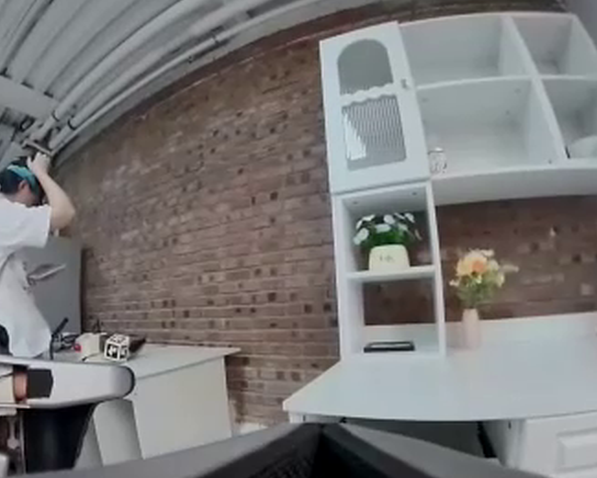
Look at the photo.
Give me the range from the camera to the spot at pixel (140, 181). Answer in a sentence.
Answer:
It's 181.2 centimeters away.
please estimate depth for the spot at pixel (478, 249)
Tell me briefly.
Answer:
Around 92.2 centimeters.
ok so the spot at pixel (445, 298) and the spot at pixel (340, 320), which one is further away from the camera in this shot
Answer in a sentence.
Answer:
The spot at pixel (445, 298) is further away.
